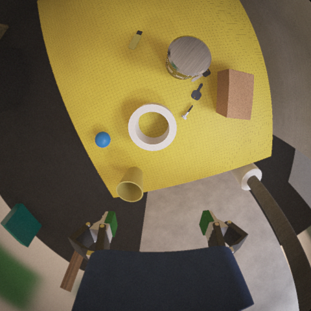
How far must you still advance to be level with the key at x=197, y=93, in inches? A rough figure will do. Still 8 inches.
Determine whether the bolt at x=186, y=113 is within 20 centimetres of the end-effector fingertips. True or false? False.
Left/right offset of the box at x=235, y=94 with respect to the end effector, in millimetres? Estimate: 164 millimetres right.
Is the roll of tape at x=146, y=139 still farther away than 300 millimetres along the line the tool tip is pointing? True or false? False.
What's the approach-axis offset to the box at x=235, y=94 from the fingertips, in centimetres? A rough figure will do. Something like 15 centimetres.
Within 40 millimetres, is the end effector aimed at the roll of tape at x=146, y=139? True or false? False.
